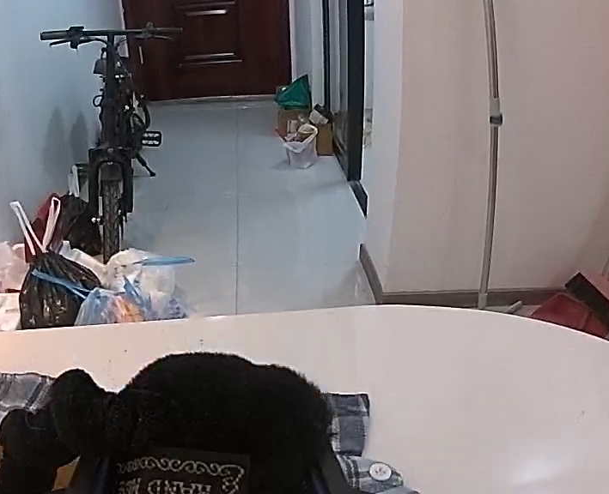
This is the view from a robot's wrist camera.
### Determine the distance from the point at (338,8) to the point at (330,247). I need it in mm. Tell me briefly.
The distance of the point at (338,8) from the point at (330,247) is about 1250 millimeters.

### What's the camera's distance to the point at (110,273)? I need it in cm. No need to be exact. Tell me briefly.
The z-distance from the camera to the point at (110,273) is 147 centimeters.

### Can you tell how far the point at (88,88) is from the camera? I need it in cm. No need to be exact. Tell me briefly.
Measured from the camera, the point at (88,88) is 272 centimeters away.

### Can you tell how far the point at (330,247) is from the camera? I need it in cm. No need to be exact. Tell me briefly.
From the lens, the point at (330,247) is about 202 centimeters away.

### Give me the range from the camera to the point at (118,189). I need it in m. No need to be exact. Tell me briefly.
Relative to the camera, the point at (118,189) sits at a depth of 1.73 meters.

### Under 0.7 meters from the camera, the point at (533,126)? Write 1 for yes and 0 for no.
0

